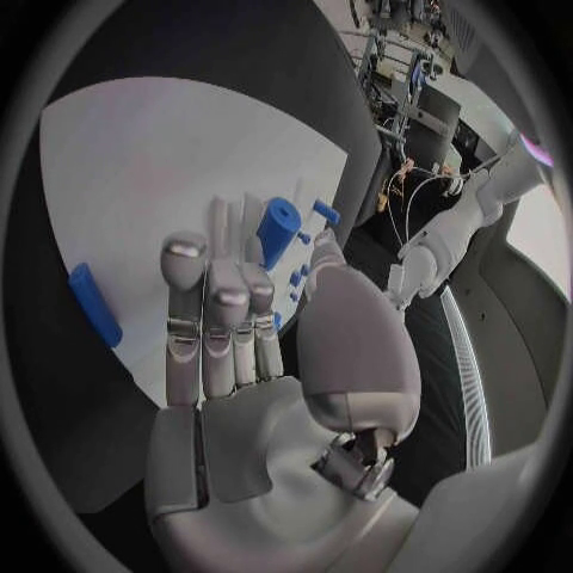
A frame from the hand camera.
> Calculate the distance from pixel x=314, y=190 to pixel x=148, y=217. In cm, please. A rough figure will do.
22 centimetres
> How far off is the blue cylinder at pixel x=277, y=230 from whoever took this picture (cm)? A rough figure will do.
14 centimetres
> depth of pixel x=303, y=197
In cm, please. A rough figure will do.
21 centimetres
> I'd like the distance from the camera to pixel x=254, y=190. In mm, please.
141 millimetres
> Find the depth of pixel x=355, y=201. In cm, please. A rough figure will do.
48 centimetres
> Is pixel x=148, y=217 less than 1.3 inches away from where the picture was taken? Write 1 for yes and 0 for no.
0
